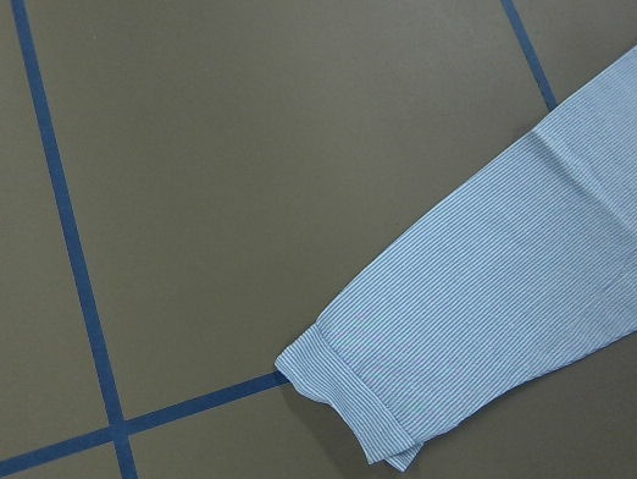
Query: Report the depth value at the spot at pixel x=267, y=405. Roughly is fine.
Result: 0.40 meters
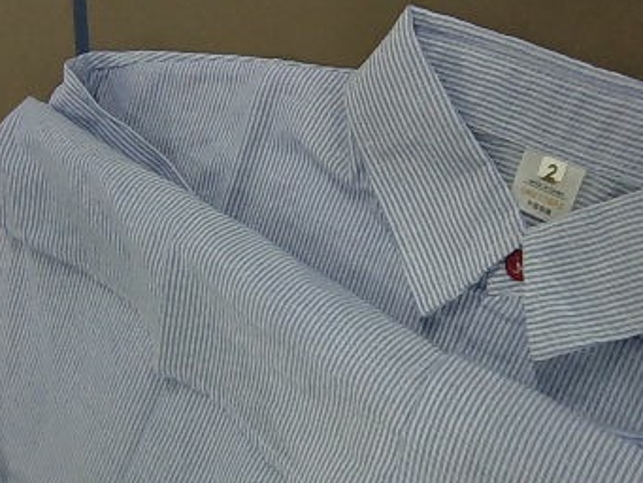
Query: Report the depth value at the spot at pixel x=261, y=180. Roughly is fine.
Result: 0.39 meters
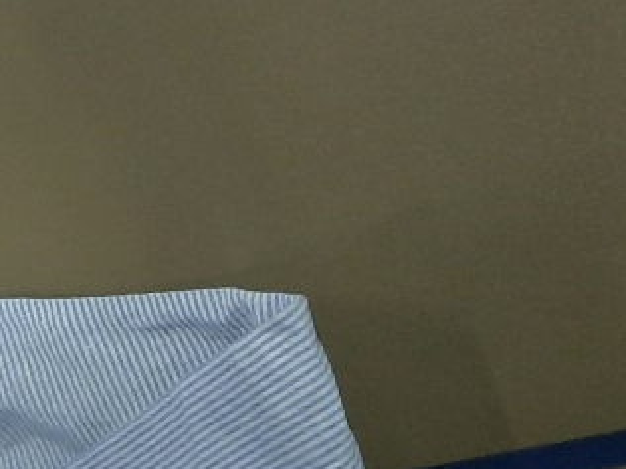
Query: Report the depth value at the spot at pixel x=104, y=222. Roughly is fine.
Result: 0.29 meters
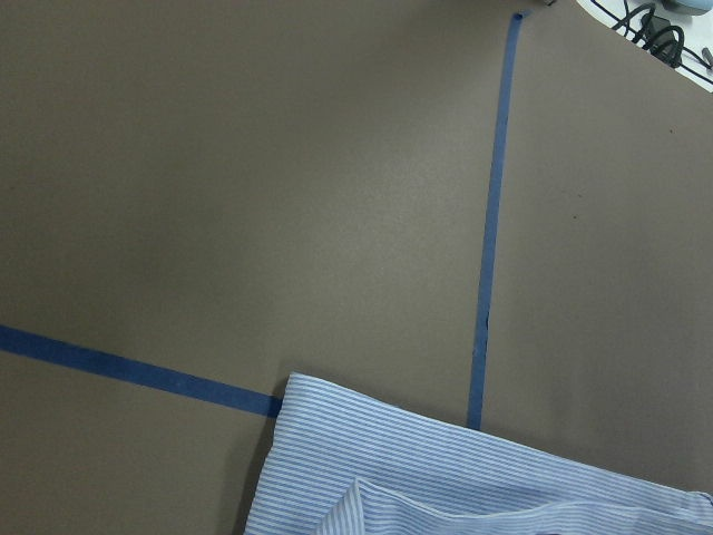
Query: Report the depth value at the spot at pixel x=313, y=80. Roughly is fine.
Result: 0.32 meters
